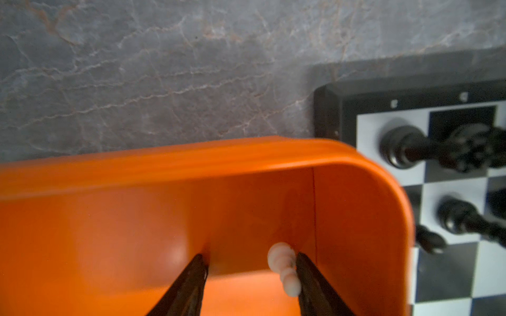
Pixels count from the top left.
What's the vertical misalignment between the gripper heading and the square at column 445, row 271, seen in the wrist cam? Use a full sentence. The up/down move of the end effector in its own frame that lines it up with the square at column 445, row 271 is 2mm down.
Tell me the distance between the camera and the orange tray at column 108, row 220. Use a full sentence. The camera is separated from the orange tray at column 108, row 220 by 93mm.
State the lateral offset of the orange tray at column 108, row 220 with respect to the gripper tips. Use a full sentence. Compared with the fingertips, the orange tray at column 108, row 220 sits off to the side by 74mm left.
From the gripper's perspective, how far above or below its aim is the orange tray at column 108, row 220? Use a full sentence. In end-effector coordinates, the vertical delta from the gripper's pointing axis to the orange tray at column 108, row 220 is 20mm up.
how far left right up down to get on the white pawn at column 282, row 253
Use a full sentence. Aiming the tool tip at the white pawn at column 282, row 253 without moving forward requires 17mm right and 4mm up.
